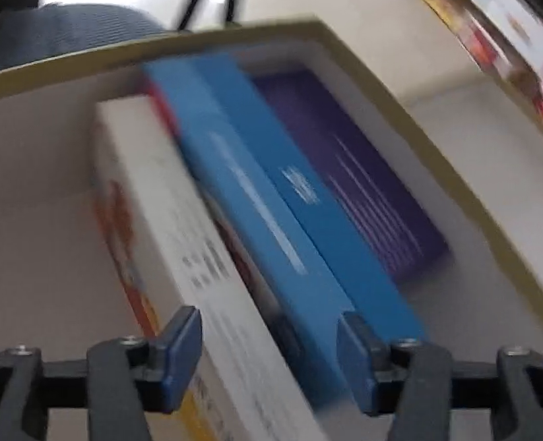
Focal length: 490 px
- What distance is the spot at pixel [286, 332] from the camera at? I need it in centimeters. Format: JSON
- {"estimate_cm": 18.9}
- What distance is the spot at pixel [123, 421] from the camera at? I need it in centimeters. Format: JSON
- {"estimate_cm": 7.1}
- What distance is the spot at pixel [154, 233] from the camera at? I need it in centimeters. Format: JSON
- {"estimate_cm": 19.3}
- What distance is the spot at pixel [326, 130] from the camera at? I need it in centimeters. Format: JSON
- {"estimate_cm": 27.1}
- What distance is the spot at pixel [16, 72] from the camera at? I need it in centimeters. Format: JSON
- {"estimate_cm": 19.3}
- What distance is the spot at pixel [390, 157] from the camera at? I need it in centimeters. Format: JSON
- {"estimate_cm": 27.9}
